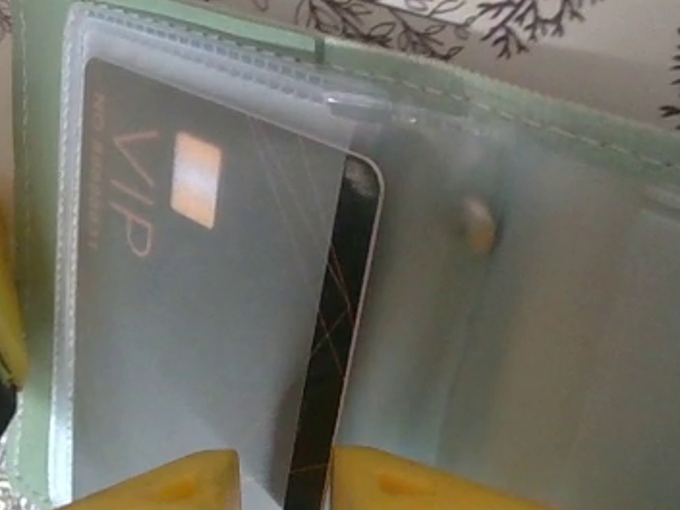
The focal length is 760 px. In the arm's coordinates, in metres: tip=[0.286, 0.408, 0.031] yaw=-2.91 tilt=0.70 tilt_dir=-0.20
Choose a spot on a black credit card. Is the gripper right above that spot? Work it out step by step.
Black credit card: pixel (203, 313)
Going straight down, the gripper lands at: (343, 439)
Offset right in the image: about -0.024 m
Offset up in the image: about 0.014 m
Image right, in the arm's axes = (cos(yaw), sin(yaw)) = (cos(-2.91), sin(-2.91)) = (-0.973, -0.230)
Image up, in the arm's axes = (-sin(yaw), cos(yaw)) = (0.230, -0.973)
Move = offset right * image right + offset up * image up = -0.024 * (-0.973, -0.230) + 0.014 * (0.230, -0.973) = (0.027, -0.008) m
New position = tip + move = (0.286, 0.408) + (0.027, -0.008) = (0.313, 0.400) m
Length of the move = sqrt(0.027^2 + (-0.008)^2) = 0.028 m
Lined up (within 0.02 m)? 0.028 >= 0.02, so no
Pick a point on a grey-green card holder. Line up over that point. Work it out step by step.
Grey-green card holder: pixel (657, 350)
Going straight down, the gripper lands at: (343, 439)
Offset right in the image: about 0.039 m
Offset up in the image: about 0.021 m
Image right, in the arm's axes = (cos(yaw), sin(yaw)) = (cos(-2.91), sin(-2.91)) = (-0.973, -0.230)
Image up, in the arm's axes = (-sin(yaw), cos(yaw)) = (0.230, -0.973)
Move = offset right * image right + offset up * image up = 0.039 * (-0.973, -0.230) + 0.021 * (0.230, -0.973) = (-0.033, -0.029) m
New position = tip + move = (0.286, 0.408) + (-0.033, -0.029) = (0.253, 0.379) m
Length of the move = sqrt((-0.033)^2 + (-0.029)^2) = 0.044 m
Lined up before moving (within 0.02 m)? 0.044 >= 0.02, so no
